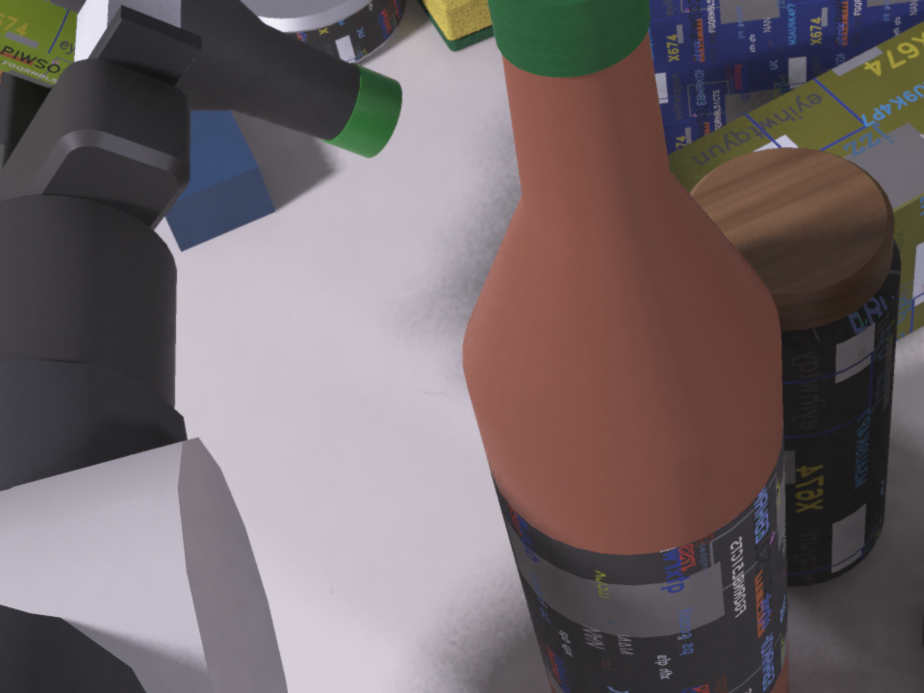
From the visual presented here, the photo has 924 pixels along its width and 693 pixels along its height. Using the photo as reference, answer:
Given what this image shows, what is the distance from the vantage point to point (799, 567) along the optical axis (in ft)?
1.724

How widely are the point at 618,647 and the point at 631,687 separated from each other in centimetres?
2.4

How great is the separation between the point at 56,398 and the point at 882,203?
0.225 meters

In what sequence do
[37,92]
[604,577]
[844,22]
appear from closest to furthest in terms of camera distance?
1. [604,577]
2. [37,92]
3. [844,22]

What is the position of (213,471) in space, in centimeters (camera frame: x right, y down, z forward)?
(-6.2, 3.1, 40.1)

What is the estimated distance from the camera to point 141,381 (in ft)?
1.352

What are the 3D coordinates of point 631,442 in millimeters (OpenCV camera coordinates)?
(38, 21, 356)

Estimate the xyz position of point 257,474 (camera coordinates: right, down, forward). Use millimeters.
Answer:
(-78, 49, 609)

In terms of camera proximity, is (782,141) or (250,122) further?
(250,122)

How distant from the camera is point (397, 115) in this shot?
566 millimetres

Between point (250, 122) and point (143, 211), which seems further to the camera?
point (250, 122)

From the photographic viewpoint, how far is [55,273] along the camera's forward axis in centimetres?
41.5

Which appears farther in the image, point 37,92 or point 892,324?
point 37,92

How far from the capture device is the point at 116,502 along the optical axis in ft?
1.157

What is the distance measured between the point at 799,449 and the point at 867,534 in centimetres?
7.2

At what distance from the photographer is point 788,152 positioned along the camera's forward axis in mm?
456

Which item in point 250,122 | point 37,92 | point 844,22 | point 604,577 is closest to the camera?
point 604,577

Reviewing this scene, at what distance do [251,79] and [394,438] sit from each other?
0.150 m

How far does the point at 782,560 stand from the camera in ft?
1.438

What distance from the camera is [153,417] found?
404mm

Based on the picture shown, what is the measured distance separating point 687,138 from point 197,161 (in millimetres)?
206

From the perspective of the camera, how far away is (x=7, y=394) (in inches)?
15.25

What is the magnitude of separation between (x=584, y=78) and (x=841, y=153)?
0.281 m
